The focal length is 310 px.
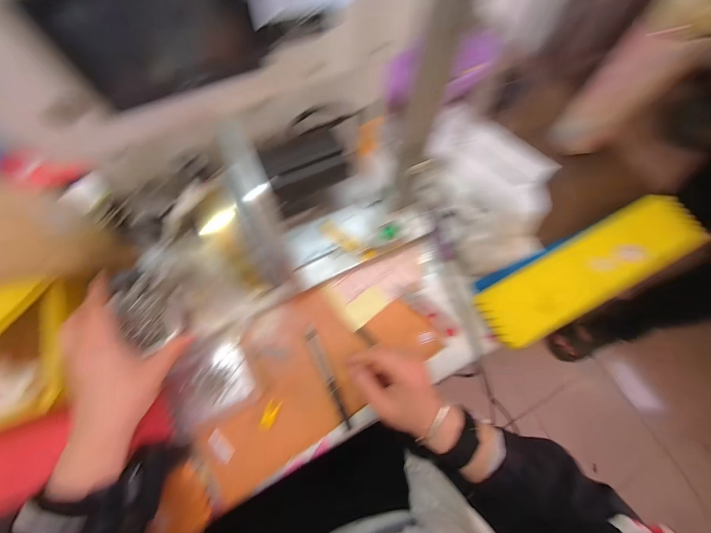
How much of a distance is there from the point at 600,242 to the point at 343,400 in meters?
0.433

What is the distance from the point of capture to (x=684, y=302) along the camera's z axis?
1.192 metres

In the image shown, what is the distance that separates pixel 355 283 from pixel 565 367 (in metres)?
1.006

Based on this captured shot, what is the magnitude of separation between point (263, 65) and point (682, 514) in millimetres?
1574

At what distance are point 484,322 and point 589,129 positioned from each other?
1.233 ft

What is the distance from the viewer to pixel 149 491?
0.316 m

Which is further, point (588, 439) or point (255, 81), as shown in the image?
point (588, 439)

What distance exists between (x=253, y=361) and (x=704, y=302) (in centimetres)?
160.5

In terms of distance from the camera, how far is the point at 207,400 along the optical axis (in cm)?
37.7

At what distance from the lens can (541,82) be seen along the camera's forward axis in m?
0.550

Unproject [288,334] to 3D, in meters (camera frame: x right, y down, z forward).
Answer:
(-0.087, 0.089, 0.397)

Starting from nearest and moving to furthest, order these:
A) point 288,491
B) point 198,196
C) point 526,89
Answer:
point 198,196, point 526,89, point 288,491

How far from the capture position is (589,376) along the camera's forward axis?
1046mm

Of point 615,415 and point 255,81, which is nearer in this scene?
point 255,81

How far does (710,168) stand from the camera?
1.060 m

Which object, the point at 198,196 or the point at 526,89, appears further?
the point at 526,89

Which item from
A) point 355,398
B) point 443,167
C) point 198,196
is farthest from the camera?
point 443,167

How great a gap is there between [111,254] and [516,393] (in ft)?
3.666

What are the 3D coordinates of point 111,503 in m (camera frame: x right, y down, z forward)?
(-0.218, 0.212, 0.273)

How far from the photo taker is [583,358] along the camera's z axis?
3.459 feet

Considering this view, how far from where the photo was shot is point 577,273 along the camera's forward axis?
1.362 ft

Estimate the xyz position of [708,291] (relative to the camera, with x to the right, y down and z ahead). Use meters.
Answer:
(1.282, 0.092, 1.109)

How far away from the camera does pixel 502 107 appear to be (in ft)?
1.990
